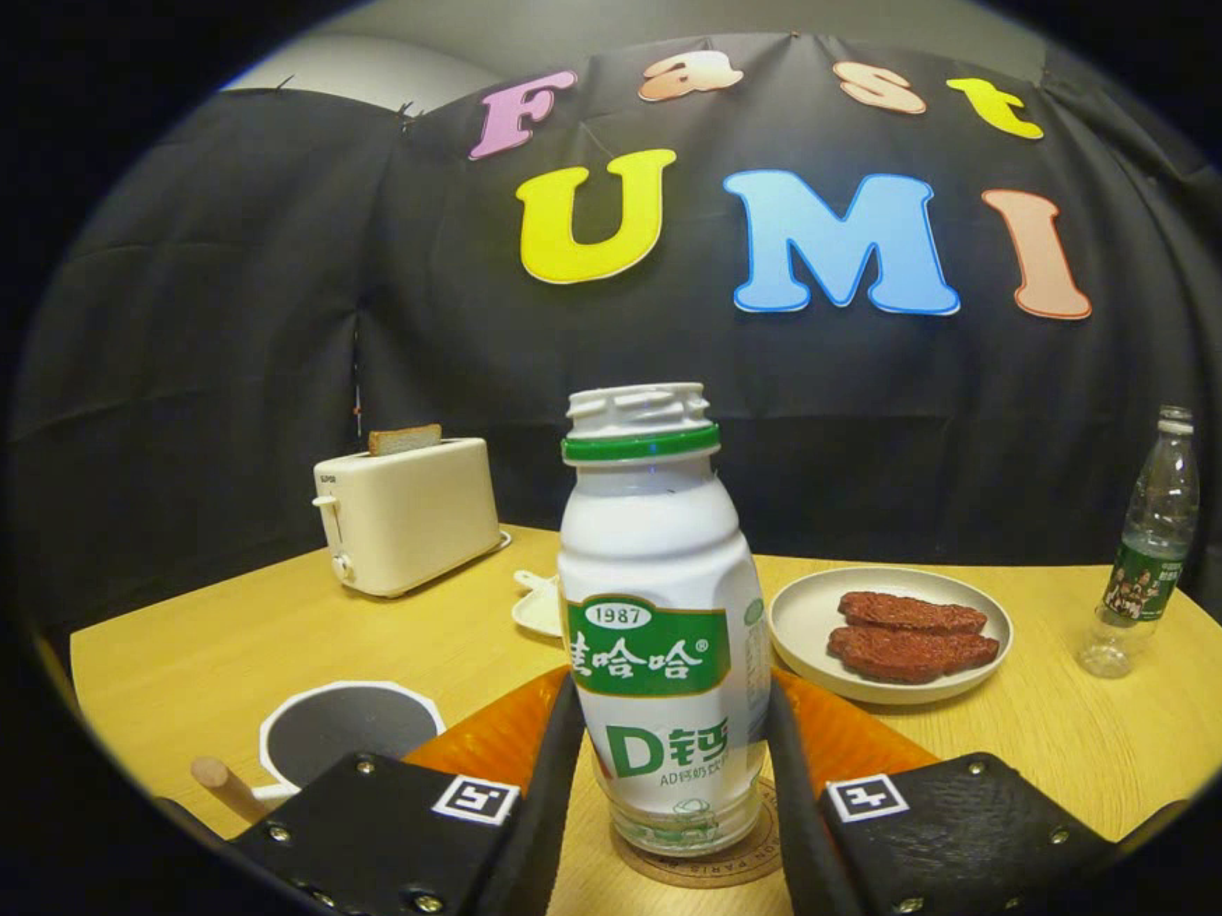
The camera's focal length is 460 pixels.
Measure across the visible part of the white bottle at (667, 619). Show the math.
True size ≈ 4.9 cm
Edges: (564, 630), (762, 610)
Apparent size = √((762 - 564)² + (630 - 610)²) = 199 px
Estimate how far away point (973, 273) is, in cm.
53.5
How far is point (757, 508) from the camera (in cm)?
73.2
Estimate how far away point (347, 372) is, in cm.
93.2
